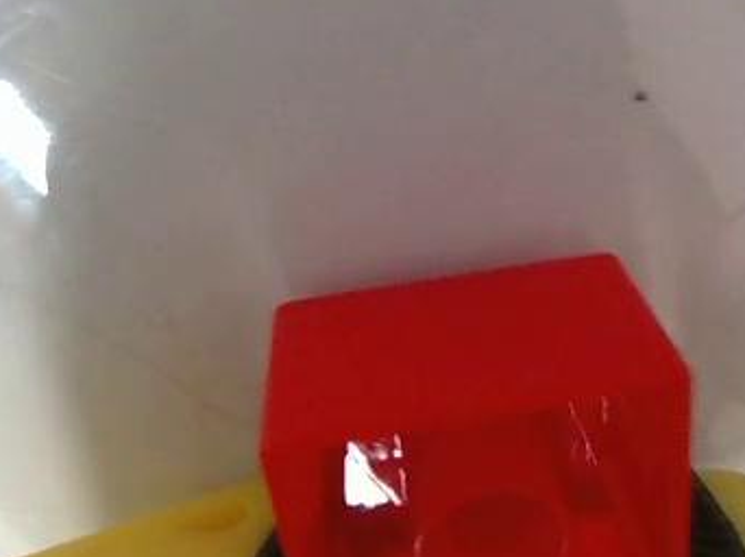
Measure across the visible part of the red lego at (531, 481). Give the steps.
Physical size ≈ 3.3 cm
Endpoints: (269, 481), (687, 481)
Size in the image = 687 − 269 = 418 px
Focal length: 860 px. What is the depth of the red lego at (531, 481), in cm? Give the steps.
Depth = focal length × physical size / size in the image = 860 × 3.3 / 418 = 6.8 cm
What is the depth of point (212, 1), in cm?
6.7
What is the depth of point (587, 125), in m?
0.077
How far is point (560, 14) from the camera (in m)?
0.072
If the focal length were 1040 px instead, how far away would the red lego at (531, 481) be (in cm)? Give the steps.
Depth = focal length × physical size / size in the image = 1040 × 3.3 / 418 = 8.2 cm
